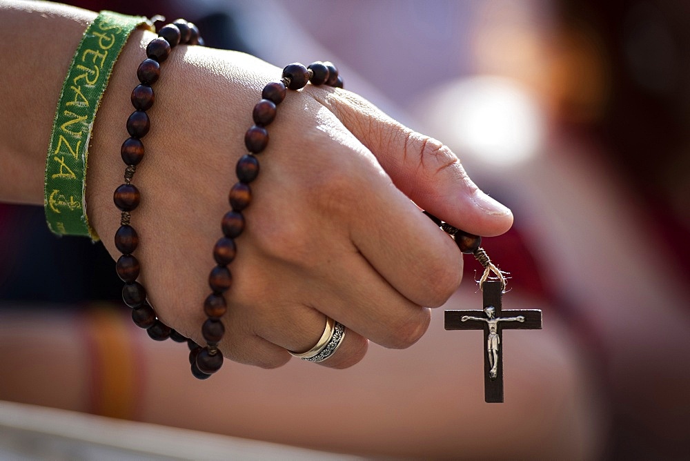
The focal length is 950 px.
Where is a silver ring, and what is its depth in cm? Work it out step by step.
Pixel: (330, 344)
Opposite edges: (315, 361), (344, 326)
Apparent size = √((344 - 315)² + (361 - 326)²) = 45 px
Physical size ≈ 1.4 cm
Depth = focal length × physical size / apparent size = 950 × 1.4 / 45 = 29.6 cm
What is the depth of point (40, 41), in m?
0.29
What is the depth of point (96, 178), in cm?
28.2
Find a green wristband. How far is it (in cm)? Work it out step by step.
Pixel: (81, 121)
Opposite edges: (54, 232), (107, 11)
Apparent size = √((107 - 54)² + (232 - 11)²) = 227 px
Physical size ≈ 6.7 cm
Depth = focal length × physical size / apparent size = 950 × 6.7 / 227 = 28.0 cm
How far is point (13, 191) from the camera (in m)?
0.30
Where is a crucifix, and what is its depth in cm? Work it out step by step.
Pixel: (493, 332)
Opposite edges: (493, 280), (493, 401)
Apparent size = 401 - 280 = 121 px
Physical size ≈ 3.9 cm
Depth = focal length × physical size / apparent size = 950 × 3.9 / 121 = 30.6 cm
